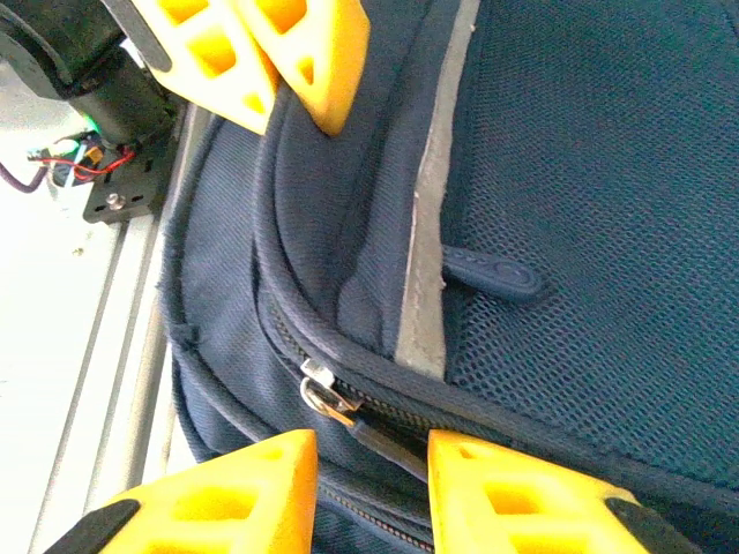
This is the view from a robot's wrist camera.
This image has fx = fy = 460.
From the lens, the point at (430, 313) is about 9 cm away.
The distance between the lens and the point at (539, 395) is 9 cm.
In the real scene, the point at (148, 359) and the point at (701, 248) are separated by 29 cm, point to point.
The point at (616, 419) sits 9 cm from the camera.
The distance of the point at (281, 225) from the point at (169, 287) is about 5 cm.
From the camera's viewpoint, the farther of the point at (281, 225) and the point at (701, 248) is the point at (701, 248).
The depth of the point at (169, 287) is 13 cm.
